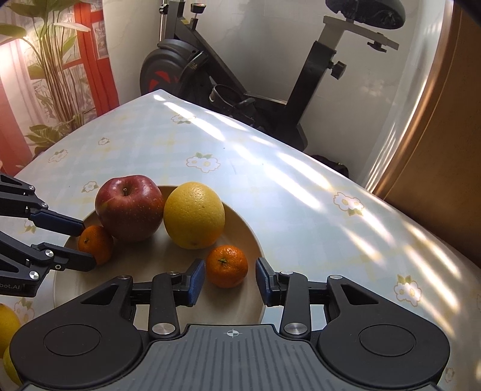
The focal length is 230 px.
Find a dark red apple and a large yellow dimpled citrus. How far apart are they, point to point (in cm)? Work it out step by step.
Dark red apple: at (129, 204), depth ≈ 17.3 cm
Large yellow dimpled citrus: at (194, 215), depth ≈ 18.0 cm
Offset in the image plane ≈ 5.5 cm
Depth offset = 18.0 - 17.3 = 0.7 cm
Straight-line distance = sqrt(offset in the image plane^2 + depth offset^2) = sqrt(5.5^2 + 0.7^2) = 5.5 cm
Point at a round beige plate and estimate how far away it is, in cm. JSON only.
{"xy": [239, 304], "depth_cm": 17.5}
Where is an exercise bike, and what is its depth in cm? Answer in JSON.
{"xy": [184, 67], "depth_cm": 72.6}
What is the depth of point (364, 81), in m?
0.64
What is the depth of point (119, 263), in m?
0.20
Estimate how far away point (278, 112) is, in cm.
66.8
